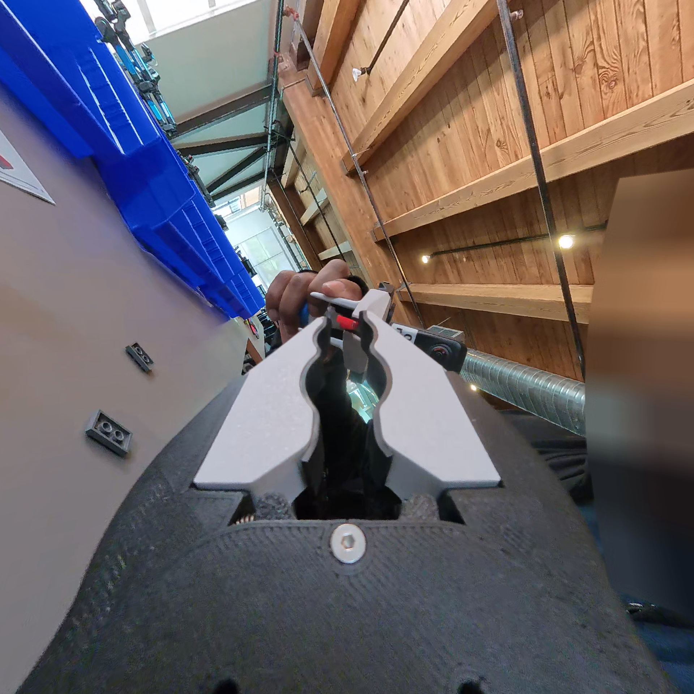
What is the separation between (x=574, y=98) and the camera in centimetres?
203.5

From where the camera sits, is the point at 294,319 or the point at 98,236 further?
the point at 98,236

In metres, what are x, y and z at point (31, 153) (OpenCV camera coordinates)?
(-0.284, -0.174, 0.262)

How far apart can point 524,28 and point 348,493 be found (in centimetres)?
324.6

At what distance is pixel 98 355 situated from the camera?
19.1 cm

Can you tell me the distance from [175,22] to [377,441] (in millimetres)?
5057

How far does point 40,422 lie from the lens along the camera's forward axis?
0.129 metres

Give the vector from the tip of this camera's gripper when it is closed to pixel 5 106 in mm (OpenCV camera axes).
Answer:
(-312, -204, 114)

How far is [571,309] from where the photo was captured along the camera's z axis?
2264 millimetres

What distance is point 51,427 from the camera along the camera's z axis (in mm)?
132

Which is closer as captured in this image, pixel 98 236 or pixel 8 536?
pixel 8 536

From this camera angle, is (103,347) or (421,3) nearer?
(103,347)

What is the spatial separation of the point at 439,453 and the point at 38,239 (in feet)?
0.945

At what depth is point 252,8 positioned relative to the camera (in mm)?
3414

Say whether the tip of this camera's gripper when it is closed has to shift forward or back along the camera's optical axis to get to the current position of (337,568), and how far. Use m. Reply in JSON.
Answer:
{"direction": "back", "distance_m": 0.105}

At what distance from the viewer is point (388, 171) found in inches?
170.85

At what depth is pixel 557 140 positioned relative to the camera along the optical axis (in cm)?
224.7

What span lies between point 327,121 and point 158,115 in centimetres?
340.5

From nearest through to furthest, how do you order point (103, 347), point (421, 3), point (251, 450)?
point (251, 450) → point (103, 347) → point (421, 3)

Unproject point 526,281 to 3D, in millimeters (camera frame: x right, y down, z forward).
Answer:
(1991, -722, 3224)

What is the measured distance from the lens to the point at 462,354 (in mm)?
283

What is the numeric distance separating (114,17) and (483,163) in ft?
9.731

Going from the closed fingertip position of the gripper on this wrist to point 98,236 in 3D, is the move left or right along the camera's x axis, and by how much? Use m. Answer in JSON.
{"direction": "left", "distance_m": 0.254}

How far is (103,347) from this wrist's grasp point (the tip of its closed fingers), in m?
0.177

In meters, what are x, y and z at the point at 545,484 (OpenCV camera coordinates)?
(0.043, 0.030, 0.063)

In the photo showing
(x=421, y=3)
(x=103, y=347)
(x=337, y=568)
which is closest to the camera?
(x=337, y=568)

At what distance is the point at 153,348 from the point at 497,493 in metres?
0.301
